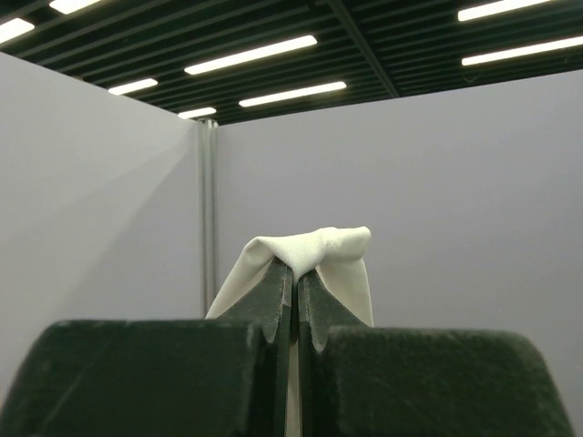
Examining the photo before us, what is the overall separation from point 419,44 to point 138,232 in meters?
2.462

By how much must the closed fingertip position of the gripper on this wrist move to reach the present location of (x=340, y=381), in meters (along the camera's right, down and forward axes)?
(0.005, -0.003, -0.115)

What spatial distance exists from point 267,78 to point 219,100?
501mm

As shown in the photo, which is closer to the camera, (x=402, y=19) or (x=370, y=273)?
(x=370, y=273)

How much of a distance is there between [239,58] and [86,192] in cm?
219.3

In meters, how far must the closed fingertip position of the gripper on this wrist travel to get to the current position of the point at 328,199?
0.565

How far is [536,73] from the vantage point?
9.040 feet

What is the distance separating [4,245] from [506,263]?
748 mm

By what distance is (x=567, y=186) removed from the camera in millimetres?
552

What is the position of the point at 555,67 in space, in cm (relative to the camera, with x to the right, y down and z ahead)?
(197.3, -117.7, 268.4)

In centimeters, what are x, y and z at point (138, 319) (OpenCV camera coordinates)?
(-29.2, 18.0, 65.2)

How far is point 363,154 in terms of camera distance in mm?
676

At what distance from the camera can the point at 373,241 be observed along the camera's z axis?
2.219 ft

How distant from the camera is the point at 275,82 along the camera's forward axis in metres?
2.861

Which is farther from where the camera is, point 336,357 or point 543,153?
point 543,153

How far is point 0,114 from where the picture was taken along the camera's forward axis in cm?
46.1

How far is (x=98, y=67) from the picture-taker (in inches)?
103.75

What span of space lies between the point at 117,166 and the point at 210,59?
86.48 inches

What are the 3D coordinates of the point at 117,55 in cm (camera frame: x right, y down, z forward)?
(-128.2, -119.4, 251.7)

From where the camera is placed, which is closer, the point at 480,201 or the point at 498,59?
the point at 480,201

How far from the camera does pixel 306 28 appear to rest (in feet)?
7.395

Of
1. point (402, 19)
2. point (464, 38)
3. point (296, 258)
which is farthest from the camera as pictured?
point (464, 38)

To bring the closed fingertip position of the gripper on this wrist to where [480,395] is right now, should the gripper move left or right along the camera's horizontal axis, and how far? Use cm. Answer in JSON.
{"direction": "right", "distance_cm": 1.7}

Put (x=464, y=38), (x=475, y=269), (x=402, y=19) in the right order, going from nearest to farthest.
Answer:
(x=475, y=269) < (x=402, y=19) < (x=464, y=38)

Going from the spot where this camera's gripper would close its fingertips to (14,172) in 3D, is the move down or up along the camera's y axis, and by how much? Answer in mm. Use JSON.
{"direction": "up", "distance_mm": 85}

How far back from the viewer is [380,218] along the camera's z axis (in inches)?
26.36

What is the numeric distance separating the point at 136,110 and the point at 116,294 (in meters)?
0.335
